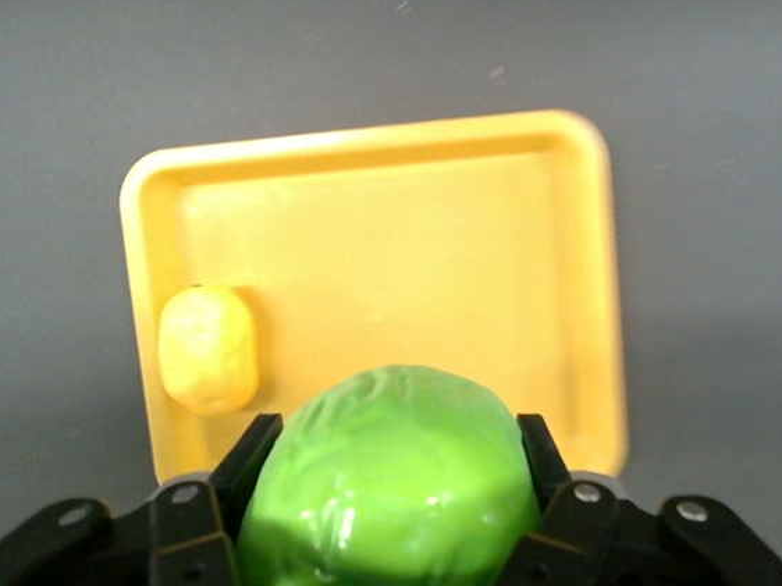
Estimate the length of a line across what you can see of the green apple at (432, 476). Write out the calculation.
True size ≈ 6.0 cm
Edges: (259, 476), (530, 476)
Size in pixels = 530 − 259 = 271 px
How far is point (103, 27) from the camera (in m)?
0.385
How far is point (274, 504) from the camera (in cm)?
10.9
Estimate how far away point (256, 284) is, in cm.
38.9
